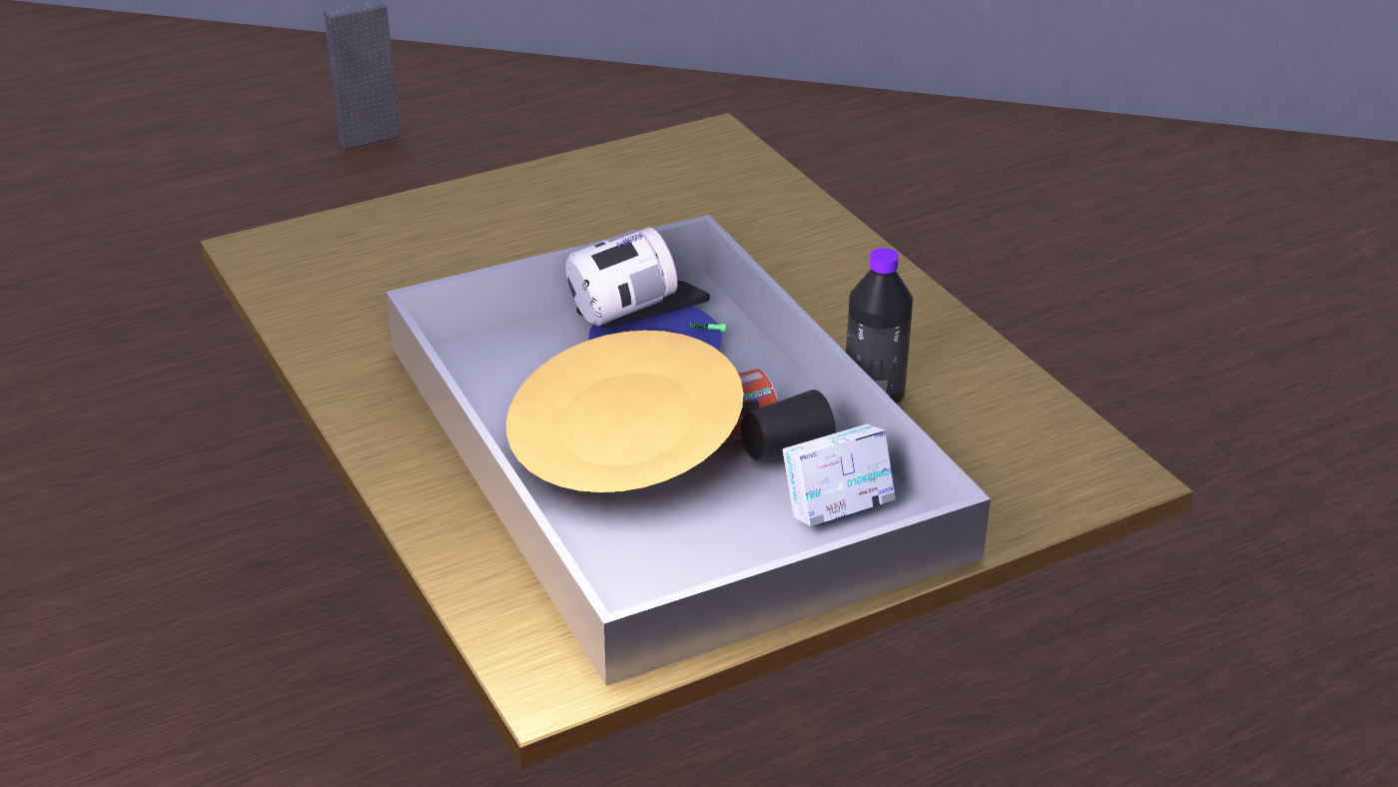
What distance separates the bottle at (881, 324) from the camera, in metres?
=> ~1.92 m
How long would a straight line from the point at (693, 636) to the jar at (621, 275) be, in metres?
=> ~0.49 m
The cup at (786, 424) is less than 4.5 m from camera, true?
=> yep
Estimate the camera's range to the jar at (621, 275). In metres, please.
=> ~1.98 m
